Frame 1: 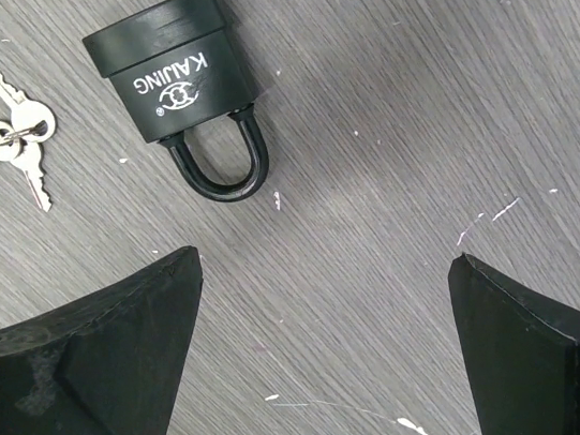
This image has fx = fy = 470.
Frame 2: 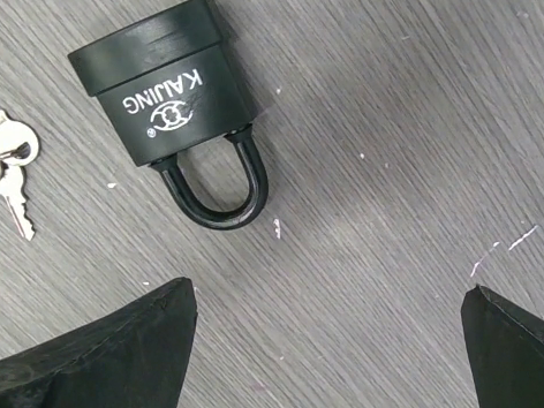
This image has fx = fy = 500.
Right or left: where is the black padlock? Left.
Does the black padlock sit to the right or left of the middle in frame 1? Left.
